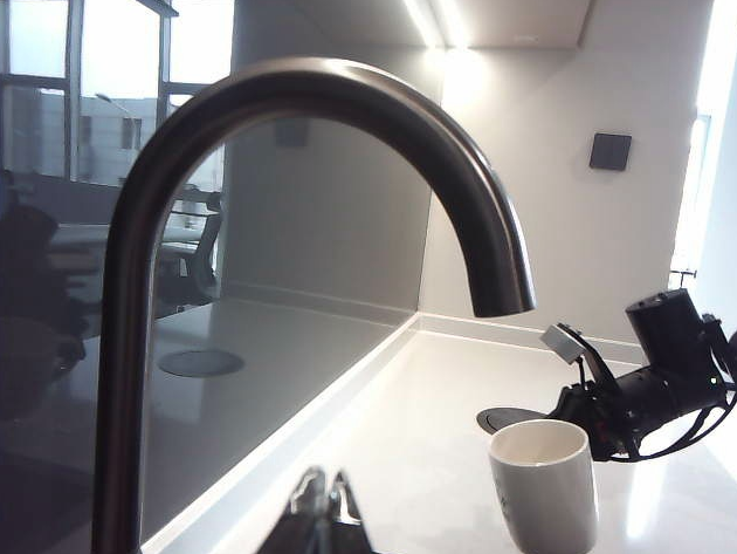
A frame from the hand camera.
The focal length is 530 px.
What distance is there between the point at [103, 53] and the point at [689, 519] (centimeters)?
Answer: ~75.9 centimeters
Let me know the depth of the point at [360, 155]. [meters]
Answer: 0.862 meters, roughly.
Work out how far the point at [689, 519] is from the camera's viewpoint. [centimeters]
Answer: Estimated at 62.6 centimeters.
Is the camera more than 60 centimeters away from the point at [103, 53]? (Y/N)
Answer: N
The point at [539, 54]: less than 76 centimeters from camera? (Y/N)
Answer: N
